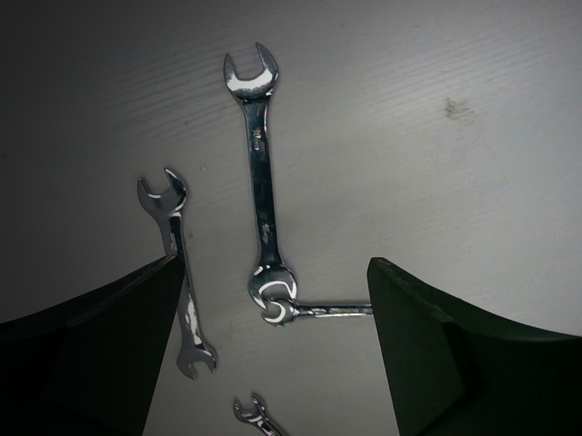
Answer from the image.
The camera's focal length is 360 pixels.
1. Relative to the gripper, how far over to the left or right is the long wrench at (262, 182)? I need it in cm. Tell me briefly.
About 1.1 cm to the left.
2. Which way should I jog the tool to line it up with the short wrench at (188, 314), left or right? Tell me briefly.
Left for the short wrench at (188, 314).
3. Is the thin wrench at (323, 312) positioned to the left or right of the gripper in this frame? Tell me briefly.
Going by the photo, right.
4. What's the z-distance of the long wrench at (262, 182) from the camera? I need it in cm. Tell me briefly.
23.5 cm, roughly.
